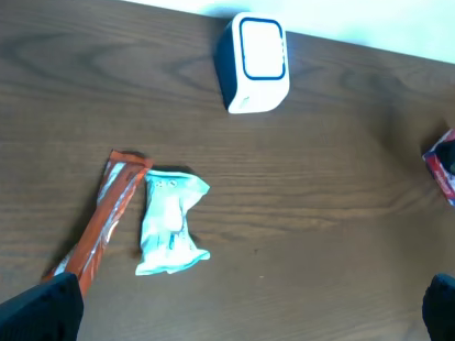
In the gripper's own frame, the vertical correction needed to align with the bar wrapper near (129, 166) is 11.0 centimetres down.
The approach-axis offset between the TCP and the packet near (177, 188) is 29.4 centimetres.
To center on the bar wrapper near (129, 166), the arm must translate left.
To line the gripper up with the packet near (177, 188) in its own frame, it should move 8.8 centimetres to the left and 13.5 centimetres down.
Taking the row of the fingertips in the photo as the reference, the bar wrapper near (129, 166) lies above it.
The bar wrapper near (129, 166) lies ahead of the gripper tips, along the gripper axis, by 30.1 centimetres.
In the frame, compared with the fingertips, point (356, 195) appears higher.
